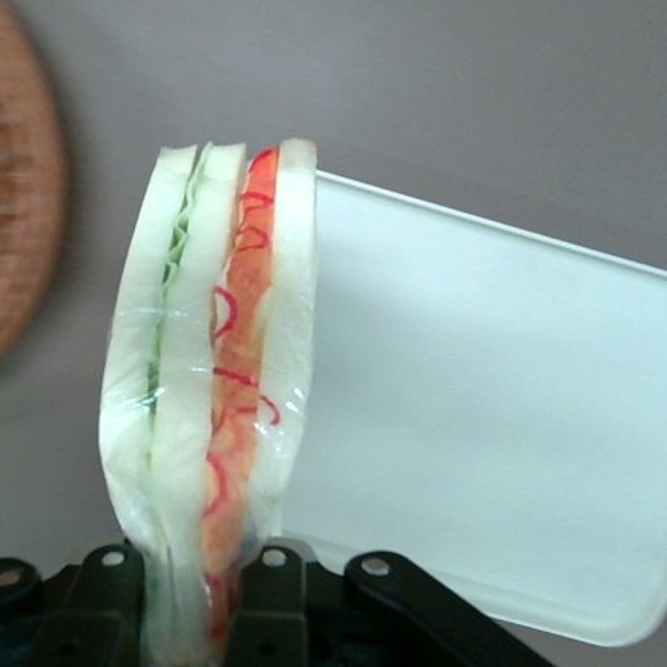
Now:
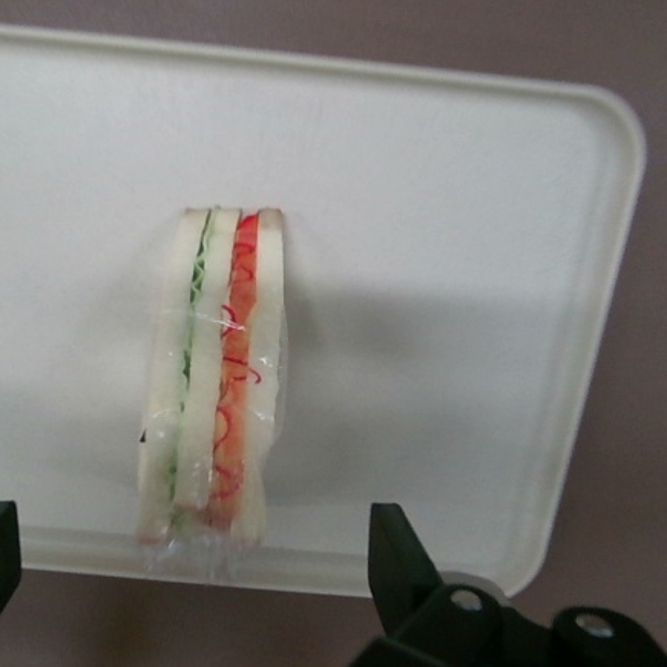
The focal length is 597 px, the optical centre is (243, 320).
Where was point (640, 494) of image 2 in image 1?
out of view
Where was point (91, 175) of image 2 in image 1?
[407, 295]
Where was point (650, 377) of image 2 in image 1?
out of view
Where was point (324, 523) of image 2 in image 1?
[500, 564]
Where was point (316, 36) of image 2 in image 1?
[592, 232]
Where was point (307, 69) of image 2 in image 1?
[579, 253]
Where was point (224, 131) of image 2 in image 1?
[510, 283]
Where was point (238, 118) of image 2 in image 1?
[522, 277]
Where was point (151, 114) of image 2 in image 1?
[461, 262]
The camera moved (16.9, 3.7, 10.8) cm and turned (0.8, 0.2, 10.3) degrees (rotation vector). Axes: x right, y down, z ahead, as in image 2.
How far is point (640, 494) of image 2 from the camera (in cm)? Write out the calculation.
Same point in image 1: out of view, so can't triangulate
Estimated depth ≈ 31.3 cm
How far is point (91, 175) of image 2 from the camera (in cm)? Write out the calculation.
Same point in image 1: (407, 295)
Lens distortion: small
Without the rotation = (407, 295) rotated by (-0.8, -0.2, -10.3) degrees = (398, 275)
Disparity in x = 398 − 91 = 307 px
Pixels from centre = 398 − 243 = 155 px
Depth = (focal length × move right − pixels from centre × move ahead) / disparity = (597 × 16.9 − 155 × 10.8) / 307 = (10089.3 − 1674) / 307 = 8415.3 / 307 = 27.4 cm
